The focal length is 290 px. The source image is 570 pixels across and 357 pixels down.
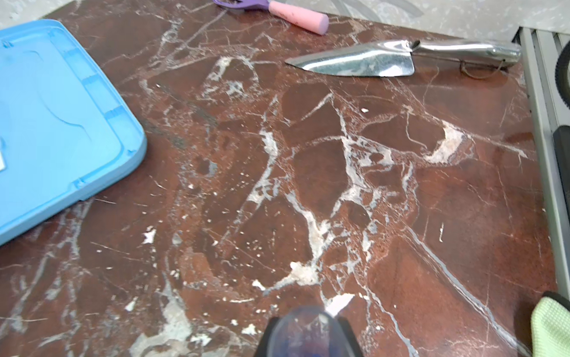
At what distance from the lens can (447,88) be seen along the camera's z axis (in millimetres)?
336

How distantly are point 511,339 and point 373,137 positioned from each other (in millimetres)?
191

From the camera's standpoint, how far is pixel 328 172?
276 mm

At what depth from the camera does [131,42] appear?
43.1cm

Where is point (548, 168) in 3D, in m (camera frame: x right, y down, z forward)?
(0.254, -0.009, 0.256)

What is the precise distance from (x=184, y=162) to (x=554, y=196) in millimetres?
344

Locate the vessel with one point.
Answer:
[313, 352]

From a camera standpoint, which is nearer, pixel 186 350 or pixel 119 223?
pixel 186 350

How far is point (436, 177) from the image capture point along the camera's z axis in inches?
10.38

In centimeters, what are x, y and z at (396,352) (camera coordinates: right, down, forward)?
(7.4, 10.6, 18.8)

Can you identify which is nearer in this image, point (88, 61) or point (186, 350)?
point (186, 350)

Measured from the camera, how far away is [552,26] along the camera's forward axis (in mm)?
390

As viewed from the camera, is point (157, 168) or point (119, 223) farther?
point (157, 168)

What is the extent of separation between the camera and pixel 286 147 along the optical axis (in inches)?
11.69

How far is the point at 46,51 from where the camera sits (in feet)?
1.35

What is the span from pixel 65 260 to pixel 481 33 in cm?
59.3

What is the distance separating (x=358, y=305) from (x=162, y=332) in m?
0.14

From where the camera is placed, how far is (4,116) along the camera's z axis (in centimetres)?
33.8
